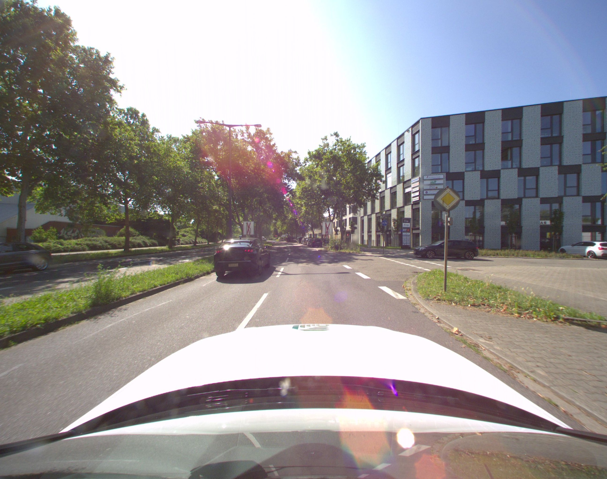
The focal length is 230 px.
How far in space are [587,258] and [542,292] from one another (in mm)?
19278

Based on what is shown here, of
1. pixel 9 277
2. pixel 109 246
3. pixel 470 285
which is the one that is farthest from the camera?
pixel 109 246

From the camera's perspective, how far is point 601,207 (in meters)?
27.0

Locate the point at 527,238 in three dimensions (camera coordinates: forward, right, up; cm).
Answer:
(2826, 2729, -4)

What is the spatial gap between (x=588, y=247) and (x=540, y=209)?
11311 mm

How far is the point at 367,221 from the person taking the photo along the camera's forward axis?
162ft

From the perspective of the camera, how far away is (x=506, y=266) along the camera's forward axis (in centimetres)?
1231

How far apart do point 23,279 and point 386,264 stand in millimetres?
16870

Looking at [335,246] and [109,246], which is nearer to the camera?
[335,246]

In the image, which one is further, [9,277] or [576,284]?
[9,277]

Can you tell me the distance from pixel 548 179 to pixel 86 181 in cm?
5033

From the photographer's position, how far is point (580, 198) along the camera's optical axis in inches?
1065

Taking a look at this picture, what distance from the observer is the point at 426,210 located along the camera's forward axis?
3098cm

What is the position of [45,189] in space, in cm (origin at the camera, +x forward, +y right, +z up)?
(2089, -2409, 446)

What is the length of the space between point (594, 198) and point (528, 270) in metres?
29.1

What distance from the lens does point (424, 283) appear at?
7.27 m

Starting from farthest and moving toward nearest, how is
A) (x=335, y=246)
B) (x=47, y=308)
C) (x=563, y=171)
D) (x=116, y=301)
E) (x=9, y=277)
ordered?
(x=563, y=171), (x=335, y=246), (x=9, y=277), (x=116, y=301), (x=47, y=308)

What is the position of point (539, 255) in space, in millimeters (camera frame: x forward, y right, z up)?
(18877, 19288, -1397)

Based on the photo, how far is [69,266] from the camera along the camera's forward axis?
14991 millimetres

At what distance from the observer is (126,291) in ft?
20.1

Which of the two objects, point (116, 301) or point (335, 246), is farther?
point (335, 246)

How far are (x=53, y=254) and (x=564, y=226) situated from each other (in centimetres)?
4784

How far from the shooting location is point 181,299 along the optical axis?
235 inches
